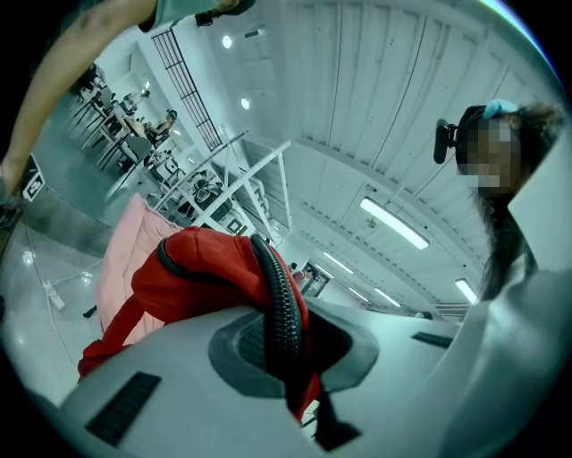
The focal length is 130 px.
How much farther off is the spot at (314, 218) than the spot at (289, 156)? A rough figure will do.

1.0 m.

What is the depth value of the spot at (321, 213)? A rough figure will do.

3.4 m.

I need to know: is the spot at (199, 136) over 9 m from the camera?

No.

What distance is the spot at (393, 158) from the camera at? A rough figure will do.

1.2 m.

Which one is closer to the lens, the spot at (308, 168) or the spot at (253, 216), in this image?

The spot at (253, 216).

